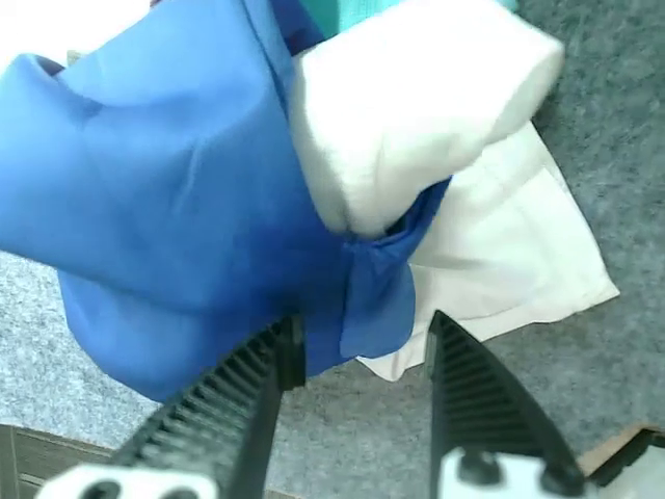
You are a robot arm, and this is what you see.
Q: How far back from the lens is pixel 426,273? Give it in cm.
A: 22.4 cm.
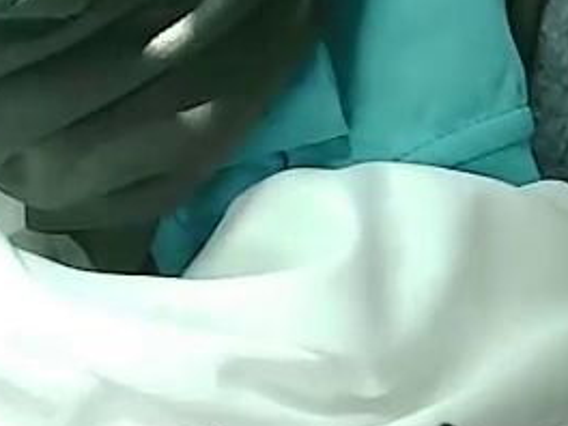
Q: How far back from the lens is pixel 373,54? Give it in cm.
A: 23.5 cm.
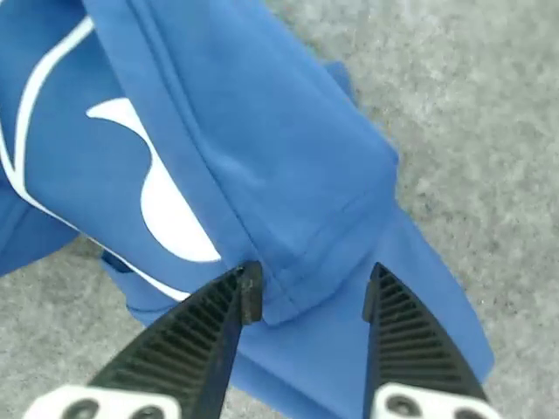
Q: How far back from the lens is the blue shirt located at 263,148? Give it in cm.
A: 13.2 cm.
